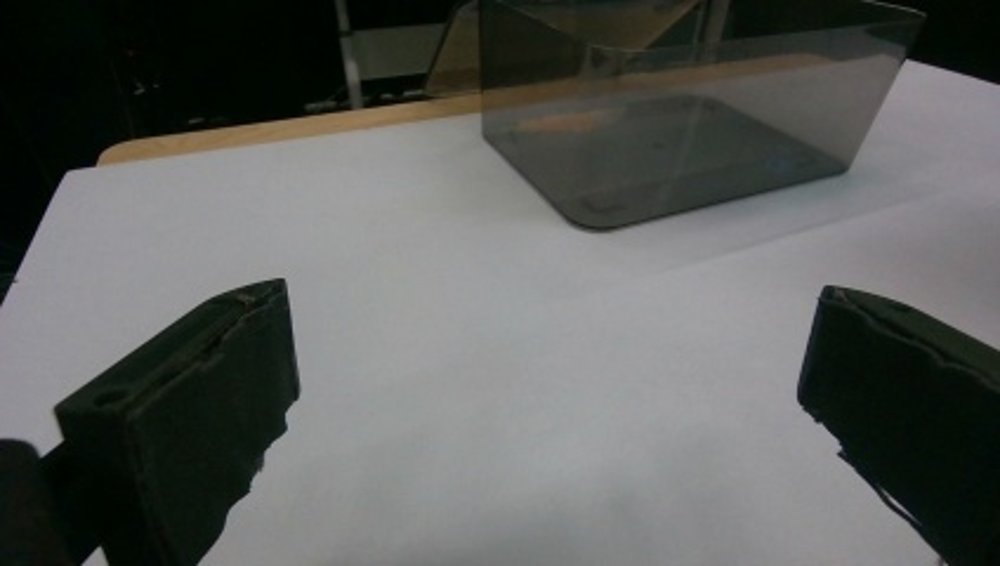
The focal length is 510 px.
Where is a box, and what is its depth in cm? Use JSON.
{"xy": [670, 107], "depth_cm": 25.7}
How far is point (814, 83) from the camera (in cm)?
28.7
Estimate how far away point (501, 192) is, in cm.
32.6
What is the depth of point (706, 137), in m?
0.28
